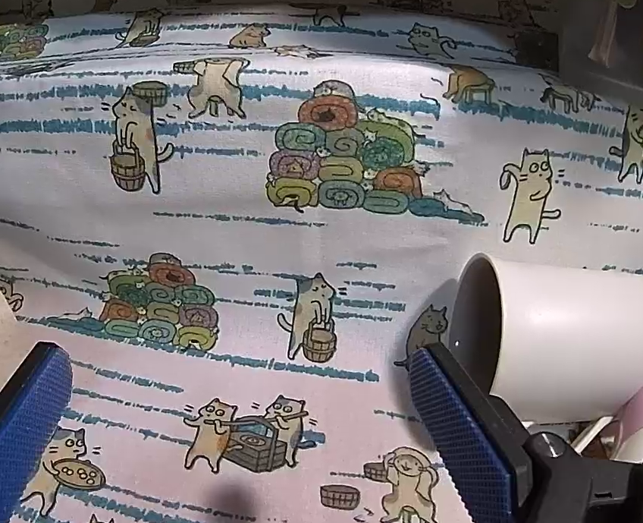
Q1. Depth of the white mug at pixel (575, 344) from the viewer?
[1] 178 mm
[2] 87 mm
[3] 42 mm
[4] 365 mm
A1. [1]

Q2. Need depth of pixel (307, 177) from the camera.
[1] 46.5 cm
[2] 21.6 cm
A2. [2]

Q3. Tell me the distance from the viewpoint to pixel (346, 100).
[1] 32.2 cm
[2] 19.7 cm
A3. [2]

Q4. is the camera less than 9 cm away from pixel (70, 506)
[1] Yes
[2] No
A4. [2]

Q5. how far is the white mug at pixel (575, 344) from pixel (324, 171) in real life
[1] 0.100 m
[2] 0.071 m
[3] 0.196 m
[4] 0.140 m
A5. [4]

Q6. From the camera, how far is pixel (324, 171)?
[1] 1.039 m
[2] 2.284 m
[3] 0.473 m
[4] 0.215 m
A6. [4]

